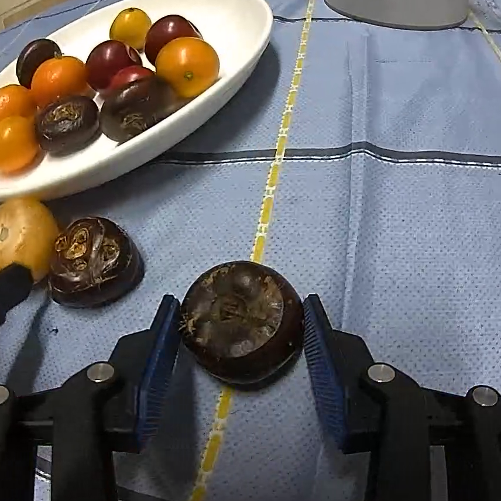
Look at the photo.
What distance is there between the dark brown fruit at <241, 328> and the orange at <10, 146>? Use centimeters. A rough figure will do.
18 cm
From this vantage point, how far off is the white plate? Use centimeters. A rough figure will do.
24 cm
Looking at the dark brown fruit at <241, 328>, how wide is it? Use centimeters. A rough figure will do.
4 cm
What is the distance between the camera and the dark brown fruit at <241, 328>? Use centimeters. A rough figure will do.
11 cm
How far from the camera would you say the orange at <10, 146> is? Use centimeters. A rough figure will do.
18 cm
